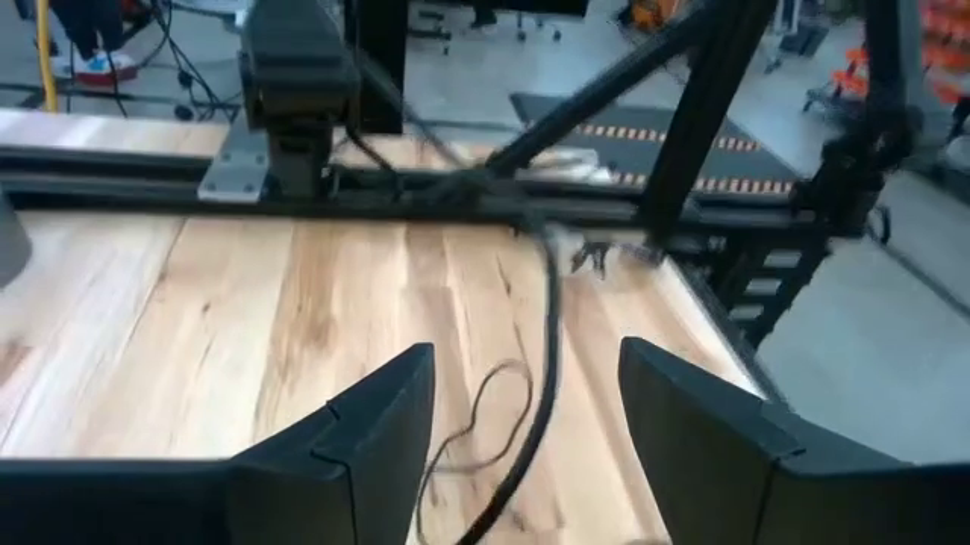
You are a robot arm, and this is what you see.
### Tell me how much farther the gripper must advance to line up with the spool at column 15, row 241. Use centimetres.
24 centimetres

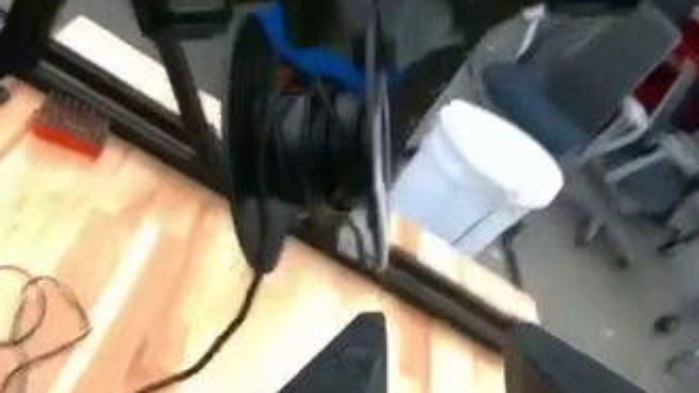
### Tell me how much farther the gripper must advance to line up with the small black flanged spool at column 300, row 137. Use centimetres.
7 centimetres

